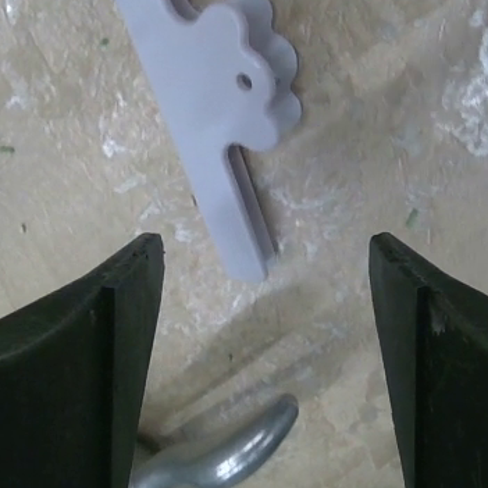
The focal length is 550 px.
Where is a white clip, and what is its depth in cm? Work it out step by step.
Pixel: (220, 68)
Endpoints: (145, 68), (271, 17)
Apparent size = sqrt((271 - 145)^2 + (68 - 17)^2) = 136 px
Actual size ≈ 4.2 cm
Depth = focal length * actual size / apparent size = 550 * 4.2 / 136 = 17.0 cm
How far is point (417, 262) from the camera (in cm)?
12.3
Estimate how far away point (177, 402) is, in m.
0.249
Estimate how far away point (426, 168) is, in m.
0.181
